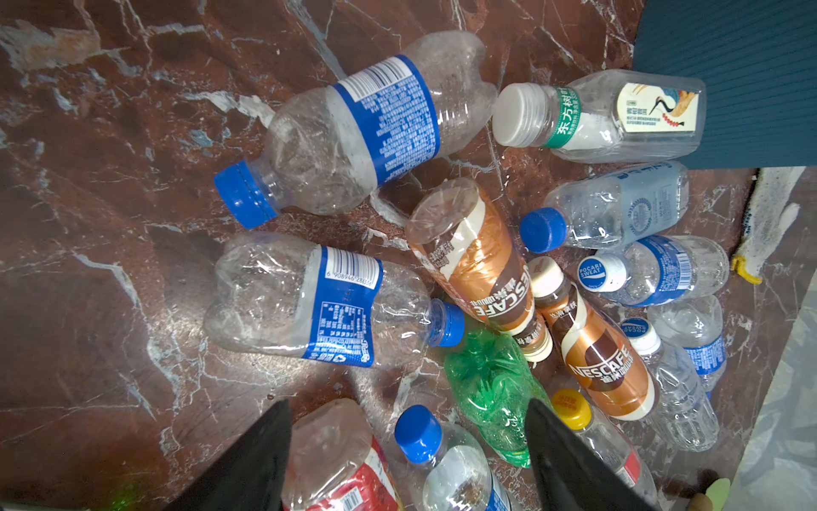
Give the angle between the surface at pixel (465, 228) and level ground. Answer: Approx. 25 deg
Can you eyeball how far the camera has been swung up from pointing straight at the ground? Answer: Approx. 24 deg
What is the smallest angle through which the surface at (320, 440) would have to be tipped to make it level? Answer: Approx. 79 deg
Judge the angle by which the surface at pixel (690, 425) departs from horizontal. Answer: Approx. 34 deg
